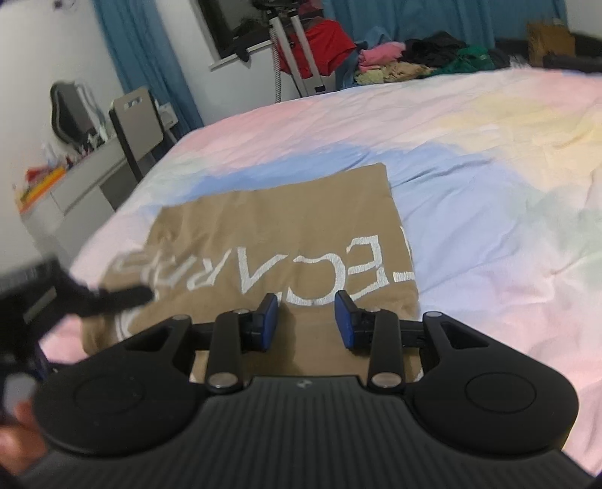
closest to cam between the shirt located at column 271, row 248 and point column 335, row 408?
point column 335, row 408
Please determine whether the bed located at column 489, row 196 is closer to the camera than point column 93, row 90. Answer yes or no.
yes
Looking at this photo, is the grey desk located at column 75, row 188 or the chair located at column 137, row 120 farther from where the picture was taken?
the chair
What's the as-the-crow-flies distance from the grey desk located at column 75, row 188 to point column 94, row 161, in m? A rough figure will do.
0.17m
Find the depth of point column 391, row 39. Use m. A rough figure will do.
1.18m
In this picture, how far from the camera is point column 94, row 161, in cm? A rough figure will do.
103cm
